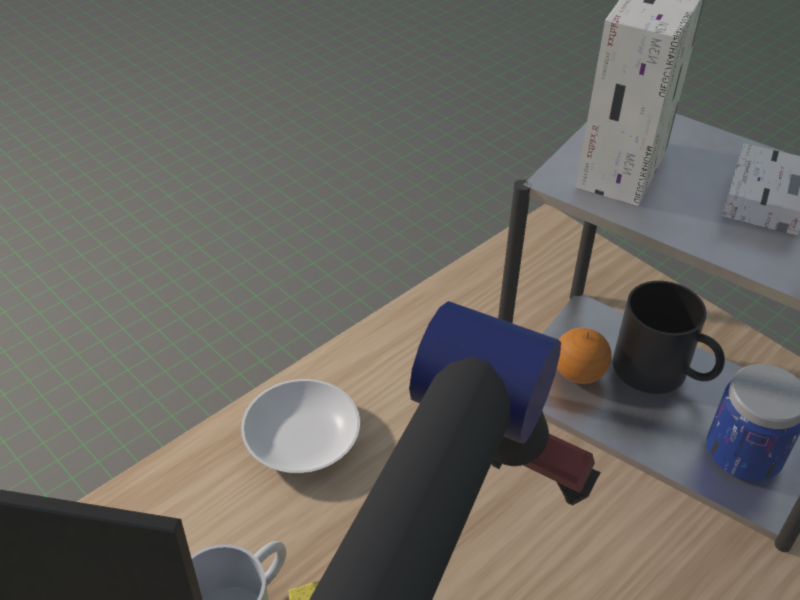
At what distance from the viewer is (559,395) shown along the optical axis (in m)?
1.089

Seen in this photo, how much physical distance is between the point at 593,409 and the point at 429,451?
1.883ft

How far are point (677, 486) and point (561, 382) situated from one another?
0.577 ft

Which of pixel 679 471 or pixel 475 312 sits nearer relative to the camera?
pixel 475 312

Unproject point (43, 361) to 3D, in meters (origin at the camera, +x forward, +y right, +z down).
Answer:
(1.962, -0.737, 0.127)

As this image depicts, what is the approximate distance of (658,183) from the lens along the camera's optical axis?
0.896 metres

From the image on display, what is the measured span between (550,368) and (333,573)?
0.228 m

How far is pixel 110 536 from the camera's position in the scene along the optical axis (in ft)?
1.484

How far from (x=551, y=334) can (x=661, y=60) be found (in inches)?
17.95

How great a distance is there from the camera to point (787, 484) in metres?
1.006

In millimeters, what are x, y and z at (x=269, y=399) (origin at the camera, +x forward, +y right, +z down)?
(1070, -147, 112)

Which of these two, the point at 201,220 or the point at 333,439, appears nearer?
the point at 333,439

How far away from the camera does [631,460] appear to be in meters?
1.029

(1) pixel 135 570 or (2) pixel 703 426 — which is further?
(2) pixel 703 426

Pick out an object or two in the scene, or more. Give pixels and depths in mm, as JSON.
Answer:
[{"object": "mug", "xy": [658, 351], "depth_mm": 1046}, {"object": "bowl", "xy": [300, 425], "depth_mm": 1062}]

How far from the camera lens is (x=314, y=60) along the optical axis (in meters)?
2.839

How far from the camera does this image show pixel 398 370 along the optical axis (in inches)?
44.43

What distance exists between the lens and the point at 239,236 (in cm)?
225.5
